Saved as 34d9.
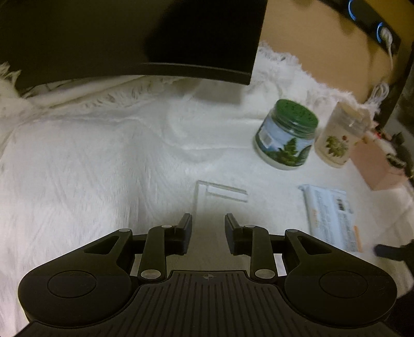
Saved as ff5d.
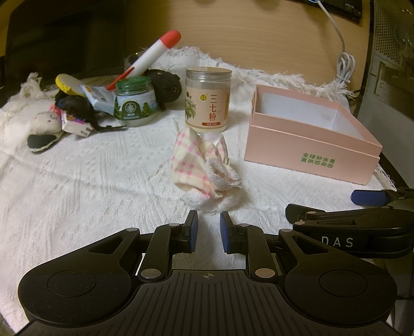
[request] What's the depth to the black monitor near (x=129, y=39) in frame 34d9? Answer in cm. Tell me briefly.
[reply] Close to 19 centimetres.
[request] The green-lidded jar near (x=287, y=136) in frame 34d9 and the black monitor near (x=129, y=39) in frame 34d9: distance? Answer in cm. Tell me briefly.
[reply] 23 centimetres
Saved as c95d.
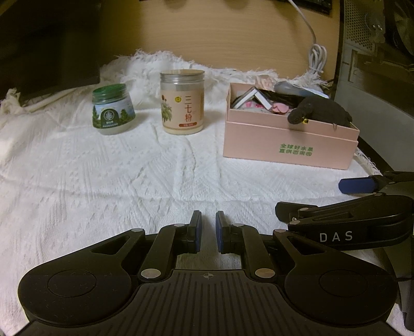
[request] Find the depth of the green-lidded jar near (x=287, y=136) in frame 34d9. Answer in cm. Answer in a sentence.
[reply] It's roughly 23 centimetres from the lens.
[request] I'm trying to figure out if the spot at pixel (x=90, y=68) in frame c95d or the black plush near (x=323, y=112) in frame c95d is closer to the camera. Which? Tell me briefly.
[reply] Closer: the black plush near (x=323, y=112) in frame c95d
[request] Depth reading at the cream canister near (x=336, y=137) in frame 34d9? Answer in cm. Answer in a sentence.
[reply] I'd estimate 28 centimetres.
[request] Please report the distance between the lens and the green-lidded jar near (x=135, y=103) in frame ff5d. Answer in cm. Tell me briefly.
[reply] 30 centimetres or so.
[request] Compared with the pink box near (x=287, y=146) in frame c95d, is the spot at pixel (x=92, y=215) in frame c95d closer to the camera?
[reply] yes
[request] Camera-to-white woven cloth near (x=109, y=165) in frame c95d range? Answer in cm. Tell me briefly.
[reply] Somewhere near 24 centimetres.
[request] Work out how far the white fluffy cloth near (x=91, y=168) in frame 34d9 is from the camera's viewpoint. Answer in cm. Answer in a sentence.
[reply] I'd say 16 centimetres.
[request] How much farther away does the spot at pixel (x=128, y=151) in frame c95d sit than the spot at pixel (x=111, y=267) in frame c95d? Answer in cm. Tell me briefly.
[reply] 21 centimetres farther.
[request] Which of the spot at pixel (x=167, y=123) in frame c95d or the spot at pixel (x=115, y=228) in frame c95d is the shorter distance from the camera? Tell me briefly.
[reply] Closer: the spot at pixel (x=115, y=228) in frame c95d
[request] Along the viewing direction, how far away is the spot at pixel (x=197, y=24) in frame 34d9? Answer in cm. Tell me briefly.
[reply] 19 centimetres or so.
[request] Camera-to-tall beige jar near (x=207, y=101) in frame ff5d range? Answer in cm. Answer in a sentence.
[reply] The depth is 28 centimetres.
